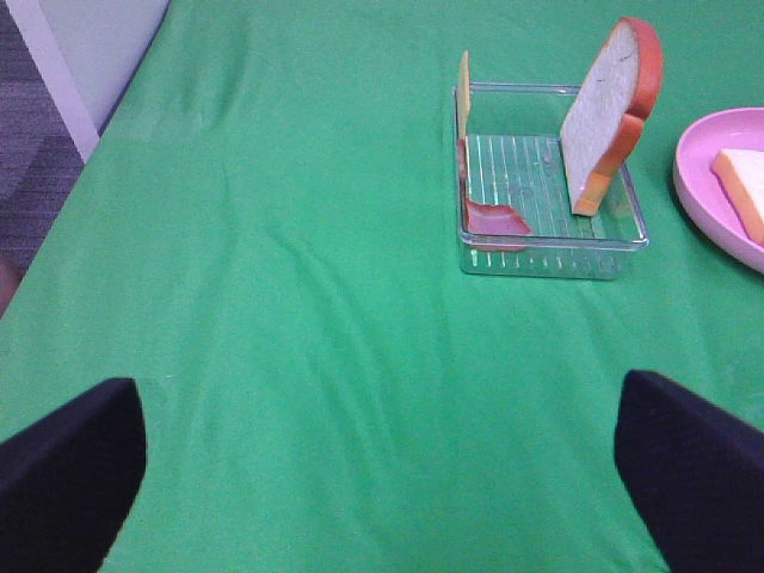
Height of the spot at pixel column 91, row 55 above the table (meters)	0.057
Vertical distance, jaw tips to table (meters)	0.245
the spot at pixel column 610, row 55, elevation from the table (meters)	0.106
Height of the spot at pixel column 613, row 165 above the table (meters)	0.058
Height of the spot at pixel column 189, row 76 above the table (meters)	0.000
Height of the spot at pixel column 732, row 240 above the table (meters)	0.027
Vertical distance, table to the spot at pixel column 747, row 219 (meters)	0.016
